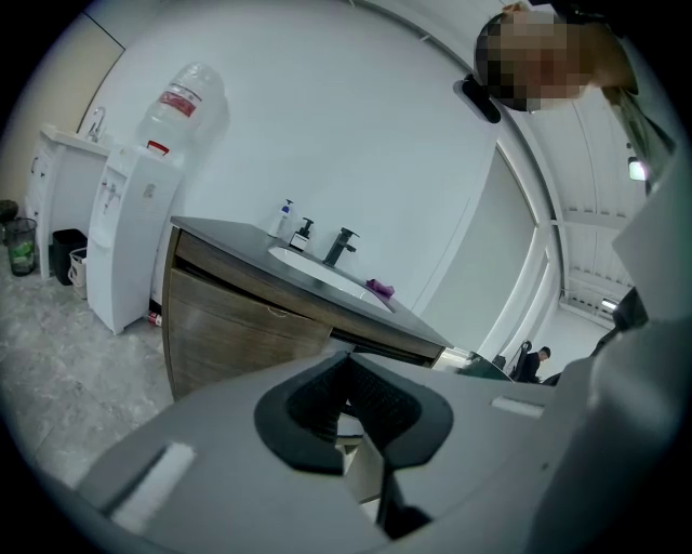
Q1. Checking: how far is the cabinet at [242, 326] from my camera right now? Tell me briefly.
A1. Around 29.4 cm.

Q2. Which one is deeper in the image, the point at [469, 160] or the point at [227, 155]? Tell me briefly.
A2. The point at [469, 160] is further.

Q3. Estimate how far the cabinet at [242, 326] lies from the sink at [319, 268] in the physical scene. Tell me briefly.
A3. It comes to 38.6 cm.

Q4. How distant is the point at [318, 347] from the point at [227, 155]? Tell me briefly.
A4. About 86.0 cm, straight-line.

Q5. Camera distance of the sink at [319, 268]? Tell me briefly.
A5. It's about 64.1 cm away.

